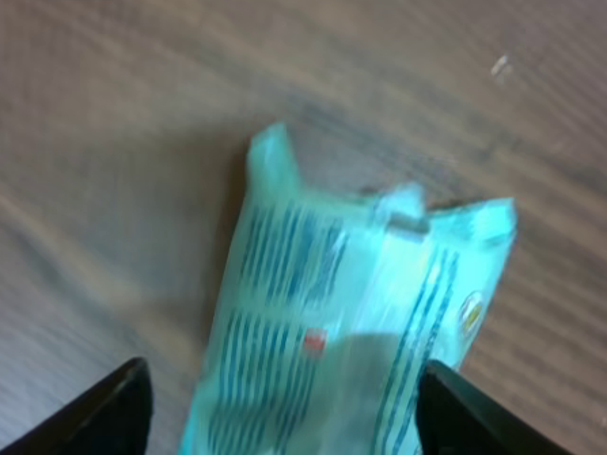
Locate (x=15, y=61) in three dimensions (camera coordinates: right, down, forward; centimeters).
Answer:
(-8.5, -4.9, 12.4)

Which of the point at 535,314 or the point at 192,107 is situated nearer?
the point at 192,107

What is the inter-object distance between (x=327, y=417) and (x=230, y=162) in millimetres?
77

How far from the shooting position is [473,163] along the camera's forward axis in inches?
5.85

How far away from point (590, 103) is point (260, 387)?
0.14 metres

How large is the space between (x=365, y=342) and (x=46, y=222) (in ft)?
0.32

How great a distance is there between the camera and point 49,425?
2.50 inches

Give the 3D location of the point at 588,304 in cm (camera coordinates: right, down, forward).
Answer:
(9.9, 2.7, 15.7)

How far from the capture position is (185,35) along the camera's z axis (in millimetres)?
132

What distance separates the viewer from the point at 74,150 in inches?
5.01

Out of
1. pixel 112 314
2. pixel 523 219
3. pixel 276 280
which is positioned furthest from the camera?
pixel 523 219

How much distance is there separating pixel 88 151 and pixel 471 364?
140mm

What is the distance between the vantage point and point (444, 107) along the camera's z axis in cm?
14.6

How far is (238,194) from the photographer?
0.14 meters

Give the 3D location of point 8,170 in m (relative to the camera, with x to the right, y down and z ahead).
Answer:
(-0.087, -0.017, 0.124)

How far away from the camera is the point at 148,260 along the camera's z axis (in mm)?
132

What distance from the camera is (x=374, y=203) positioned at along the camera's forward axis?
0.470ft

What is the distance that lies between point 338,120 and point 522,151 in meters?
0.06

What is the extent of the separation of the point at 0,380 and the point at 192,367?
5.6 cm

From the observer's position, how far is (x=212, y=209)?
0.441ft

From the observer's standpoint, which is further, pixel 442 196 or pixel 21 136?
pixel 442 196

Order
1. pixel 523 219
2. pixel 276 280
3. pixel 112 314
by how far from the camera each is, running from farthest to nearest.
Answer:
pixel 523 219, pixel 112 314, pixel 276 280
